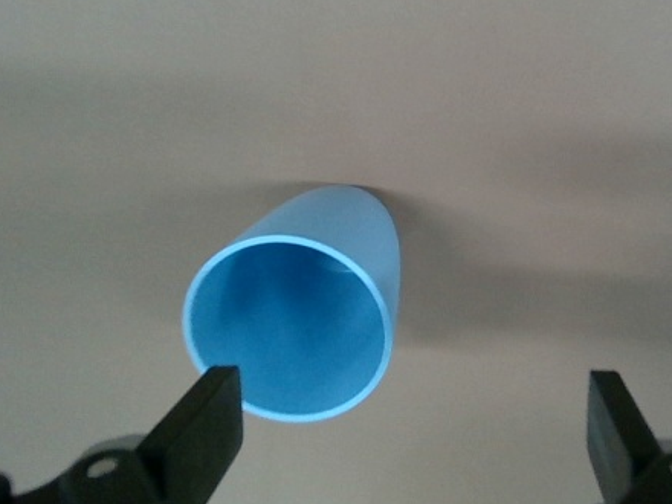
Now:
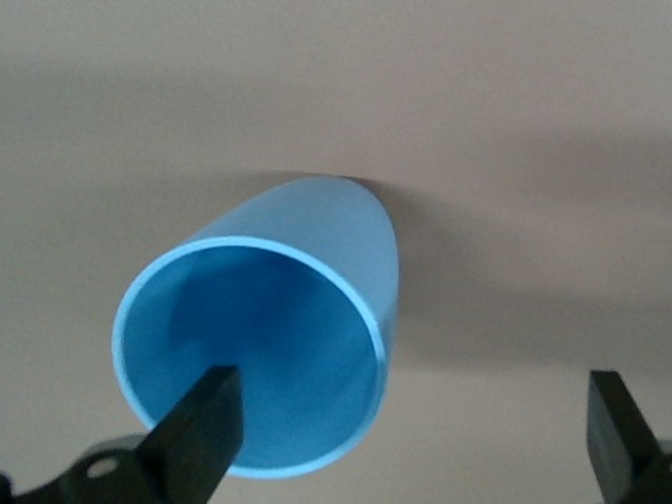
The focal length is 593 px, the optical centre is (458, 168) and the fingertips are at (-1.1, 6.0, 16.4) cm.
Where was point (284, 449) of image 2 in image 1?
[311, 398]
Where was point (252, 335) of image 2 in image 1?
[283, 313]
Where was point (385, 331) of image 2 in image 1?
[391, 307]
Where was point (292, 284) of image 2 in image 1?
[314, 270]
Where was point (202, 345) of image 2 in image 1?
[245, 327]
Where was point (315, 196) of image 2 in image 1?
[333, 202]
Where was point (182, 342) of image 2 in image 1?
[230, 326]
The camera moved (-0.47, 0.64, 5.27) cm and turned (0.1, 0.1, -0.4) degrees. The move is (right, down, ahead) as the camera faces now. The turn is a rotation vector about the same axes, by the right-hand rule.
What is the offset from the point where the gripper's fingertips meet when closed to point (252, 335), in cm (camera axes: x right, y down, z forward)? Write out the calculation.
In image 1: (283, 313)
Lens distortion: small
With the camera's turn undone = (283, 313) rotated by (-0.1, -0.1, 0.4) degrees = (281, 313)
Disparity in x = 281 − 252 = 29 px
Pixels from centre = 281 − 458 = -177 px
Depth = (focal length × move right − pixels from centre × move ahead) / disparity = (593 × (-0.47) − (-177) × 5.27) / 29 = (-278.71 − (-932.79)) / 29 = 654.08 / 29 = 22.6 cm
Right of the camera = (x − centre x) × depth / focal length = (252 − 458) × 22.6 / 593 = -7.9 cm
Down from the camera = (y − centre y) × depth / focal length = (335 − 168) × 22.6 / 593 = 6.4 cm
Offset = (right, down, depth) − fingertips = (-7.9, 6.4, 22.6) − (-1.1, 6.0, 16.4) = (-6.8, 0.4, 6.2) cm
Would closing now pinch that exact spot? no
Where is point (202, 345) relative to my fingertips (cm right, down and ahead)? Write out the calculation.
In image 1: (245, 327)
Lens distortion: small
With the camera's turn undone = (245, 327) rotated by (-0.1, -0.1, 0.4) degrees = (243, 327)
Disparity in x = 243 − 202 = 41 px
Pixels from centre = 243 − 458 = -215 px
Depth = (focal length × move right − pixels from centre × move ahead) / disparity = (593 × (-0.47) − (-215) × 5.27) / 41 = (-278.71 − (-1133.05)) / 41 = 854.34 / 41 = 20.8 cm
Right of the camera ≈ -9.1 cm
Down from the camera ≈ 6.3 cm
Offset = (right, down, depth) − fingertips = (-9.1, 6.3, 20.8) − (-1.1, 6.0, 16.4) = (-8.0, 0.3, 4.4) cm
Would closing now pinch that exact spot? no
